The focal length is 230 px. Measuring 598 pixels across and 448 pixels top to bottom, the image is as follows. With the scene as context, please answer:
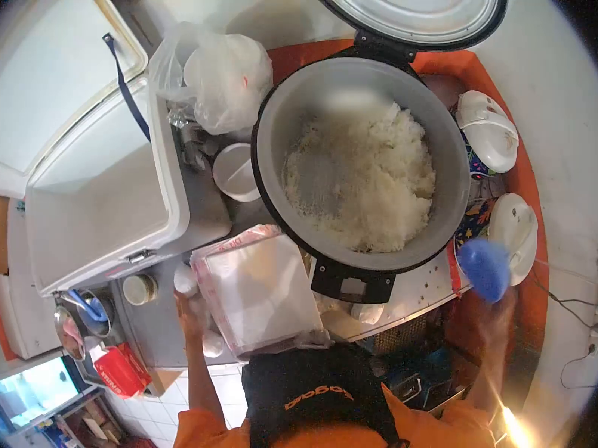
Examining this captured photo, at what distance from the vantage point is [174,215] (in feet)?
0.877

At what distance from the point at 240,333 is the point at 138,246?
1.400 ft

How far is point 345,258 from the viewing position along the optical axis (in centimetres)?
29.7

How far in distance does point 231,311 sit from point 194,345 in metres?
0.147

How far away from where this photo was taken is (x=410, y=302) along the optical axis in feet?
2.009

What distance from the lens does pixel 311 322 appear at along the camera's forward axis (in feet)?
1.828

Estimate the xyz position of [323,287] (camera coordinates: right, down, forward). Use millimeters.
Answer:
(35, 89, 310)

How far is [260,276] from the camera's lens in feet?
1.932

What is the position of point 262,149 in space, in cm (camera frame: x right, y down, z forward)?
(-5.1, -10.5, 30.6)

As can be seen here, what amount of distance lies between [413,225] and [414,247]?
0.039 m

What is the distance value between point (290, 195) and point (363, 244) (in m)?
0.212

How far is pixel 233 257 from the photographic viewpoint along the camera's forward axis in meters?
0.592

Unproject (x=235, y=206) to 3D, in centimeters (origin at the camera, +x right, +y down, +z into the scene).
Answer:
(-15.8, -4.4, 56.1)

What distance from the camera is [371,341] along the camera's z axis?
89.2cm

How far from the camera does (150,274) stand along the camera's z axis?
59.4 centimetres

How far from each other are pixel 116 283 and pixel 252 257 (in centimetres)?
54.2

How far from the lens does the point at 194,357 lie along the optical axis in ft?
1.536
